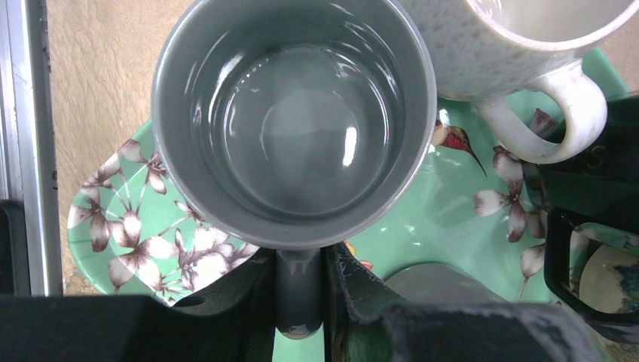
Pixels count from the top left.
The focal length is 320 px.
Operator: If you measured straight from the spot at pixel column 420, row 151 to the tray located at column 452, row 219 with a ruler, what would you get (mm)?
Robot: 133
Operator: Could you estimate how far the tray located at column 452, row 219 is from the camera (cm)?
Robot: 20.7
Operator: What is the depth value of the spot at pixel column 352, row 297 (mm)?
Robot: 76
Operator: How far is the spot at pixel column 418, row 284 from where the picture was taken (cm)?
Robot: 18.3
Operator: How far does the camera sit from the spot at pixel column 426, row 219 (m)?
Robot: 0.207
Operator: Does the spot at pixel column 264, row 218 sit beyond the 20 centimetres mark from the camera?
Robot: Nope
